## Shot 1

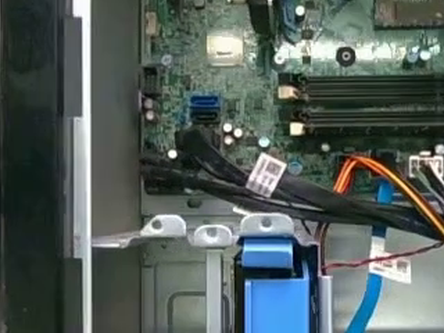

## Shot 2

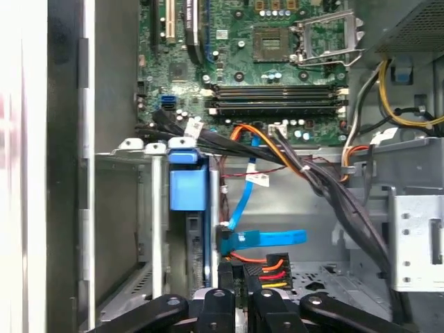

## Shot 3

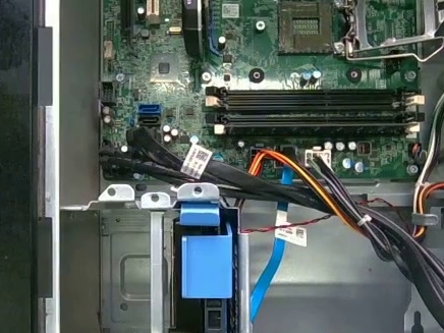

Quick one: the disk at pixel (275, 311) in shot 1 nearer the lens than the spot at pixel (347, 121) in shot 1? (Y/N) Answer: Y
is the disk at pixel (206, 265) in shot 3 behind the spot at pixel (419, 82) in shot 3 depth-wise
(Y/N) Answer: N
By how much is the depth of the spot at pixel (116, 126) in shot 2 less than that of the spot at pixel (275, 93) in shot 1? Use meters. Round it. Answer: 0.08 m
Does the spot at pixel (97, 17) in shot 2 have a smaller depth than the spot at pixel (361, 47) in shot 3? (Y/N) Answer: Y
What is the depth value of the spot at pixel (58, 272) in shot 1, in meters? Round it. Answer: roughly 0.17 m
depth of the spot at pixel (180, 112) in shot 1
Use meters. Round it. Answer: roughly 0.33 m
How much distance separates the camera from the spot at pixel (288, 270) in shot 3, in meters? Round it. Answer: roughly 0.33 m
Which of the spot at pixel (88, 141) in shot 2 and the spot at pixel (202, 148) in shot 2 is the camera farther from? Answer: the spot at pixel (202, 148) in shot 2
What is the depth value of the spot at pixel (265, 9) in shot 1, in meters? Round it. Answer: roughly 0.27 m
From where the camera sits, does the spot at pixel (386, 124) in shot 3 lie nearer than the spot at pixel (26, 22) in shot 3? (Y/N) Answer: N
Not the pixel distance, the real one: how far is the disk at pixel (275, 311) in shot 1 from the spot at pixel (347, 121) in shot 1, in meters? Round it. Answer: roughly 0.16 m
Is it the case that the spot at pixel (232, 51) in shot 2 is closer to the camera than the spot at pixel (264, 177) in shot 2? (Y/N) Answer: N
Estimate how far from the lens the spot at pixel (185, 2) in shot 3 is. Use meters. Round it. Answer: roughly 0.26 m
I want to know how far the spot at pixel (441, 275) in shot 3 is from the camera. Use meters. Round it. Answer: roughly 0.23 m
